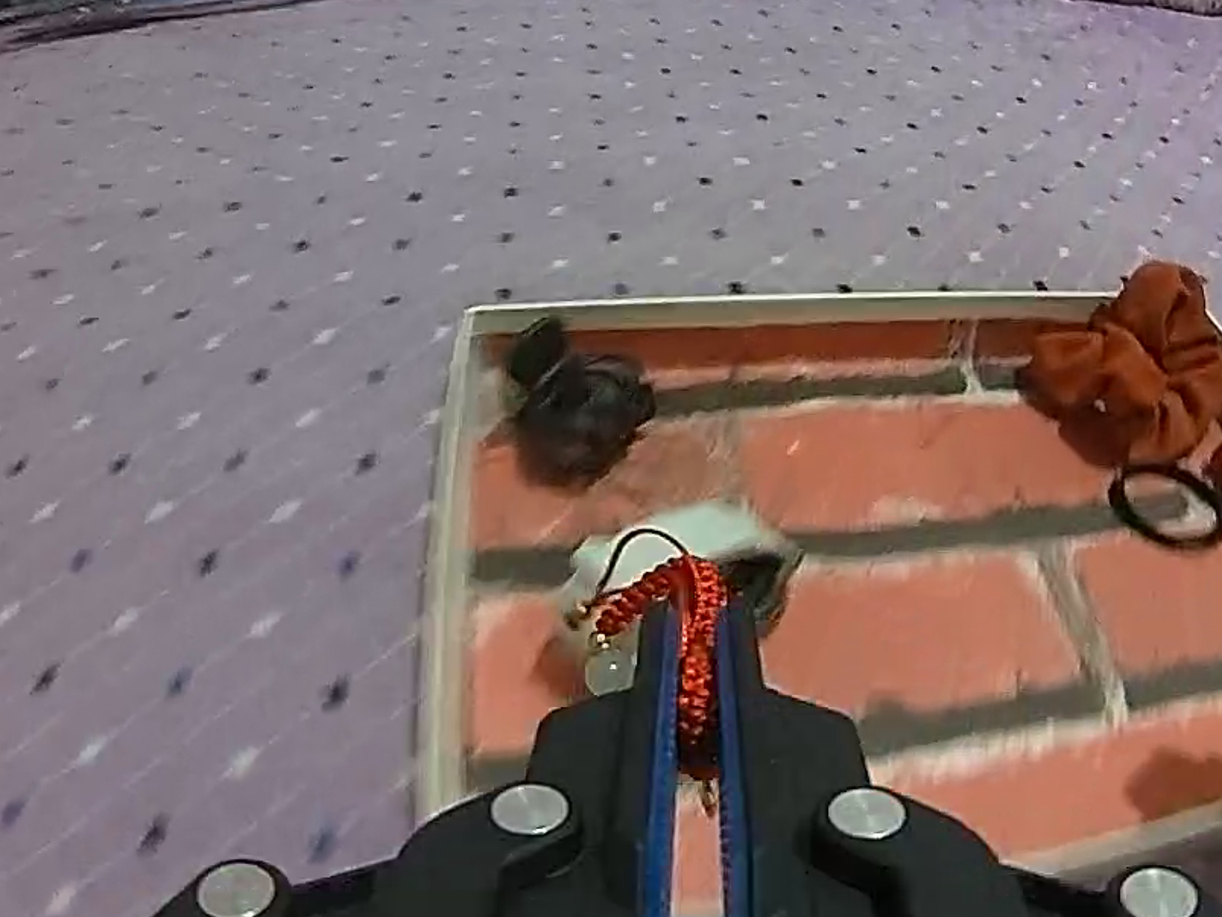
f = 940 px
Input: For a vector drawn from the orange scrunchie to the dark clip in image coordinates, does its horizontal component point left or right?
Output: Left.
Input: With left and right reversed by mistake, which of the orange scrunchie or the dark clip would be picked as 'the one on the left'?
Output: The orange scrunchie.
